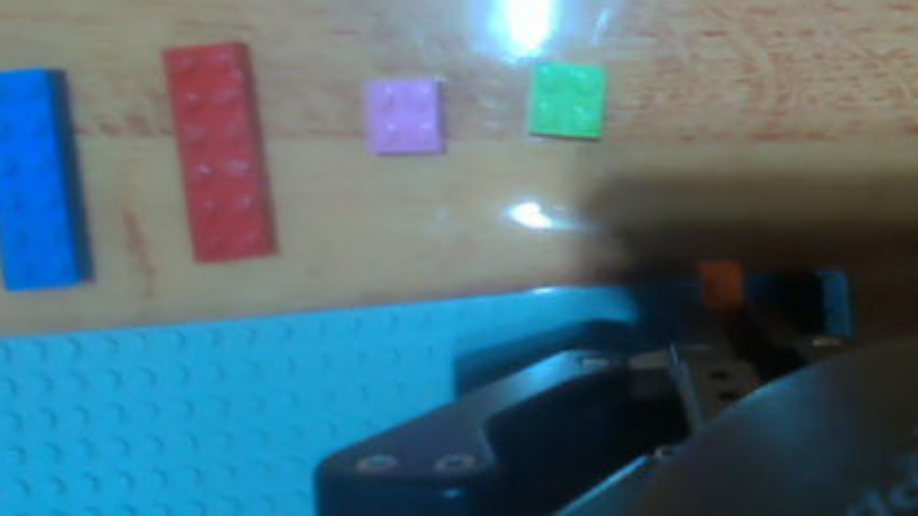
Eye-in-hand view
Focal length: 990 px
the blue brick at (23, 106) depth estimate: 22.1cm
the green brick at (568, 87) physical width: 1.6cm
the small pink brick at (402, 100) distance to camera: 22.3cm
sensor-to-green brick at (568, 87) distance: 22.5cm
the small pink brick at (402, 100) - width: 1.6cm
